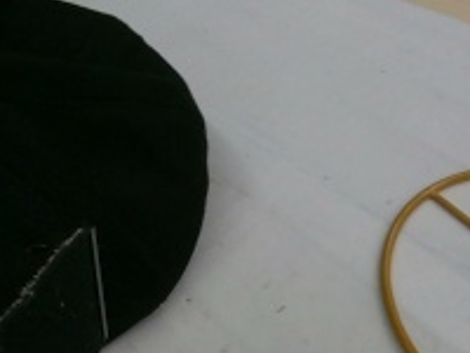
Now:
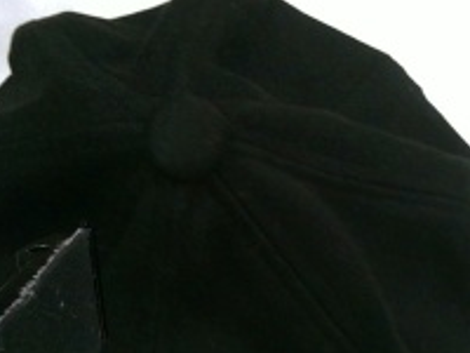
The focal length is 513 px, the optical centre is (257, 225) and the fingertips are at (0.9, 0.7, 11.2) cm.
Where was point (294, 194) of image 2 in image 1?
out of view
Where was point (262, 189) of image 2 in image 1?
out of view
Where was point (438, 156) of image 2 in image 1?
[121, 75]
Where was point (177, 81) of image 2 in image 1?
out of view
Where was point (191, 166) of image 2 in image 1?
out of view
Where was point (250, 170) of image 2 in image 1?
out of view
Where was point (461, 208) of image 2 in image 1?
[147, 107]
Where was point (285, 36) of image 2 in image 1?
[22, 12]
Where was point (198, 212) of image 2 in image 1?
out of view
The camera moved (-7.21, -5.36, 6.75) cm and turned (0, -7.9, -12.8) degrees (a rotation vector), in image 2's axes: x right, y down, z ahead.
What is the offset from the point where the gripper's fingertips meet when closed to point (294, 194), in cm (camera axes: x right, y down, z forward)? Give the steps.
Match in image 1: out of view, so can't triangulate
Estimated depth: about 13.3 cm
Right of the camera = (x - centre x) * depth / focal length = (294 - 257) * 13.3 / 513 = 1.0 cm
Down from the camera = (y - centre y) * depth / focal length = (194 - 225) * 13.3 / 513 = -0.8 cm
Offset = (right, down, depth) - fingertips = (1.0, -0.8, 13.3) - (0.9, 0.7, 11.2) = (0.1, -1.5, 2.1) cm
Between the fingers? no
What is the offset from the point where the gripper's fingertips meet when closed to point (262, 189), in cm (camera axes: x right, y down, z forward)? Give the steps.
Match in image 1: out of view, so can't triangulate
Estimated depth: about 12.9 cm
Right of the camera = (x - centre x) * depth / focal length = (262 - 257) * 12.9 / 513 = 0.1 cm
Down from the camera = (y - centre y) * depth / focal length = (189 - 225) * 12.9 / 513 = -0.9 cm
Offset = (right, down, depth) - fingertips = (0.1, -0.9, 12.9) - (0.9, 0.7, 11.2) = (-0.8, -1.6, 1.7) cm
Between the fingers? no
